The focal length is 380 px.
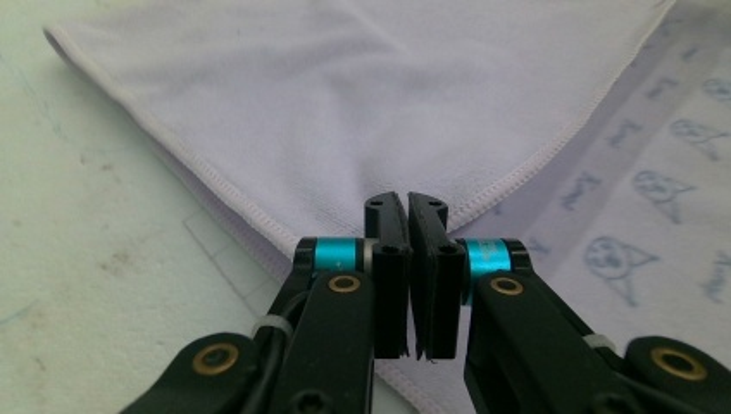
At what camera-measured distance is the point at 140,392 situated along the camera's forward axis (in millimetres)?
124

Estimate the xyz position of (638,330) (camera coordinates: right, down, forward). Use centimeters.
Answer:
(10.3, 4.7, 14.0)

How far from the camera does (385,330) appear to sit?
0.084 meters

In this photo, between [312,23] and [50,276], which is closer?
[50,276]

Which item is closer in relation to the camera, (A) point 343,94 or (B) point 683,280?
(B) point 683,280

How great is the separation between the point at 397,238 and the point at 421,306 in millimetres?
17

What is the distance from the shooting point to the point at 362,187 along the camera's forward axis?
0.171 meters

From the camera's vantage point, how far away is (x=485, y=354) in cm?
7.0

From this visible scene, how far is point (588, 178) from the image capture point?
18.3 cm

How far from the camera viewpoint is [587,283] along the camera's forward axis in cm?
15.1

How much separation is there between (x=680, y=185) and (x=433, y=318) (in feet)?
0.571

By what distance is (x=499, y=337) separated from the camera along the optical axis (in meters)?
0.062

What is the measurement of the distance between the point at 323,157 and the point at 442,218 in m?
0.091

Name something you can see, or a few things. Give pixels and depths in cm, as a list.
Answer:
- mat [87,257]: 15.2 cm
- cloth [345,104]: 20.1 cm

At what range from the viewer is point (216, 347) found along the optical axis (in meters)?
0.057

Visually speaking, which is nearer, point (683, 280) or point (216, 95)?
point (683, 280)

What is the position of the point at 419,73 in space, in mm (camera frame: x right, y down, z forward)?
(31, -77, 215)

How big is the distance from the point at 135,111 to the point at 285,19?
0.112 meters
